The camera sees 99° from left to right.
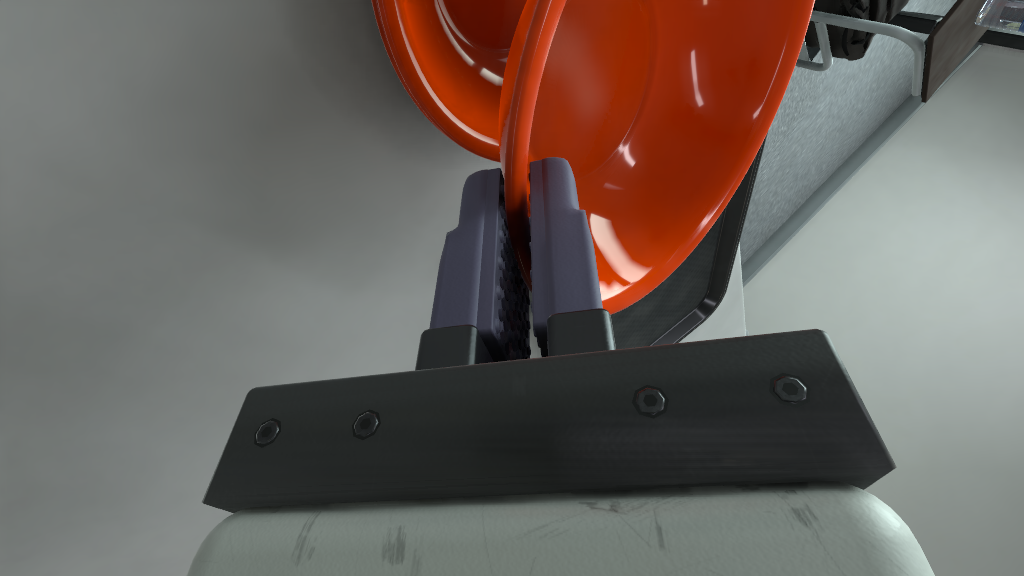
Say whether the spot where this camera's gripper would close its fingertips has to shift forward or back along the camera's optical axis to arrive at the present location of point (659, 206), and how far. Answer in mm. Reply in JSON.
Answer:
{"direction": "forward", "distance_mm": 70}

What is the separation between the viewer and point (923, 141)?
2630 mm

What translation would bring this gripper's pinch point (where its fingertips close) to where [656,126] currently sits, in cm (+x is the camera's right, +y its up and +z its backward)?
(5.9, 5.1, -6.6)

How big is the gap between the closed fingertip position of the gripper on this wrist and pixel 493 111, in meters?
0.10

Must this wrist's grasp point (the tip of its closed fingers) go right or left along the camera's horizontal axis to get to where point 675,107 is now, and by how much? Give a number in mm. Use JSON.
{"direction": "right", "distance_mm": 67}

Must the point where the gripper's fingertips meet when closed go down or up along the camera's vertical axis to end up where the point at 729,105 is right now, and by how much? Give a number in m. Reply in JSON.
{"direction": "up", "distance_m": 0.057}

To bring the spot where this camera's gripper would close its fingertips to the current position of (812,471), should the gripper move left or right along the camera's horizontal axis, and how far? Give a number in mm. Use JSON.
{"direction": "right", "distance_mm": 30}

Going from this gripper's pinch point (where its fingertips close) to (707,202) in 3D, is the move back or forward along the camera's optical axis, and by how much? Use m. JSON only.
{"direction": "forward", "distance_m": 0.068}

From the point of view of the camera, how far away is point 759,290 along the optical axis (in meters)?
2.69

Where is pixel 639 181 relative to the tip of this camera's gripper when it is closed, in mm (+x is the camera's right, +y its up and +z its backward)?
(53, 27, -70)

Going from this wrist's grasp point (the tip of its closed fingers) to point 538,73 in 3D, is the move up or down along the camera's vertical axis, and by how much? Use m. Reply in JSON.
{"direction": "up", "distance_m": 0.024}

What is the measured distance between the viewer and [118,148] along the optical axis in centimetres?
16.4

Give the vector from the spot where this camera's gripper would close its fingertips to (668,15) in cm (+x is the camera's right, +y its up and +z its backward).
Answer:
(5.5, 8.3, -3.8)

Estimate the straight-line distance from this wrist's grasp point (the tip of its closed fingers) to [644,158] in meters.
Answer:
0.10

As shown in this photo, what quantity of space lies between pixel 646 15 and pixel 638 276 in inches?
3.92

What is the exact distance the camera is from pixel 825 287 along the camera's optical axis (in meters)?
2.54

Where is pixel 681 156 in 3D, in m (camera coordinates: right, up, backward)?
(0.077, 0.059, -0.198)

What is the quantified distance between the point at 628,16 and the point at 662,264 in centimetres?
9.7

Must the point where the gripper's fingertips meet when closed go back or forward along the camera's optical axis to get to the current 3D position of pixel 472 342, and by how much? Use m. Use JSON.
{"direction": "back", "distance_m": 0.048}

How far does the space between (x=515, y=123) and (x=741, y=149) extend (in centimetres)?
14.2
